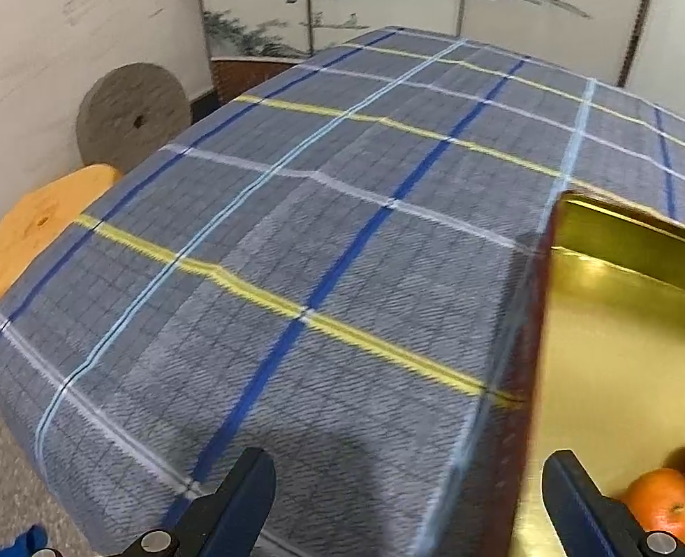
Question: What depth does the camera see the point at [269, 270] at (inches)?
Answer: 10.1 in

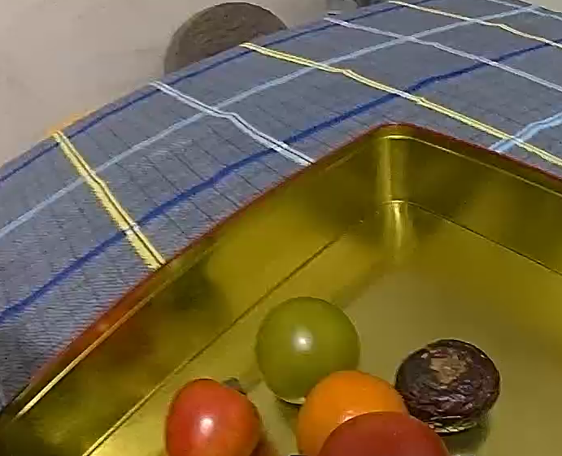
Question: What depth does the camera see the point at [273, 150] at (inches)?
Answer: 12.9 in

